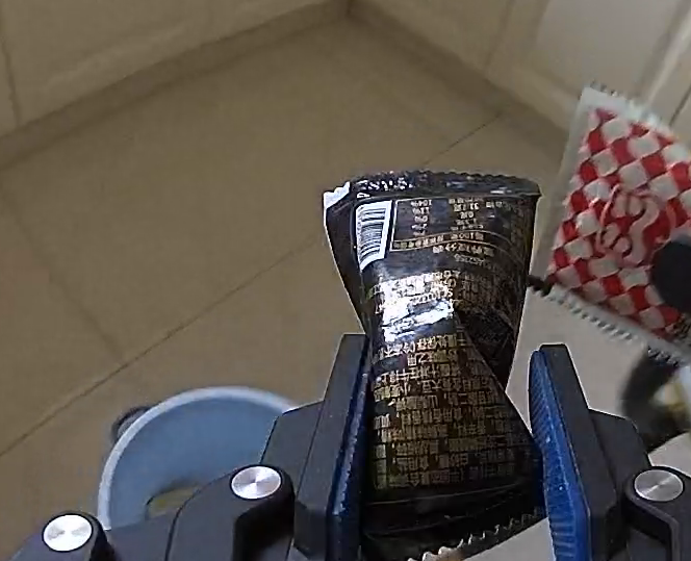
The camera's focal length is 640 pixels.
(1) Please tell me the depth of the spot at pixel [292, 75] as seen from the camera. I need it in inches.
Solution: ~60.4 inches.
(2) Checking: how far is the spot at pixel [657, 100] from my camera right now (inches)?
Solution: ~49.0 inches.
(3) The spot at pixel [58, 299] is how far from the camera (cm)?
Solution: ~107.2 centimeters.
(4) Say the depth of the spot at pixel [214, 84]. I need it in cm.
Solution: ~146.1 centimeters.
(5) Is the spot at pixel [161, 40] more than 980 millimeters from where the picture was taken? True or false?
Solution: True.
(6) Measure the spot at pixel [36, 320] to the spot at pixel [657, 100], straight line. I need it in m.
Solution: ~1.246 meters.
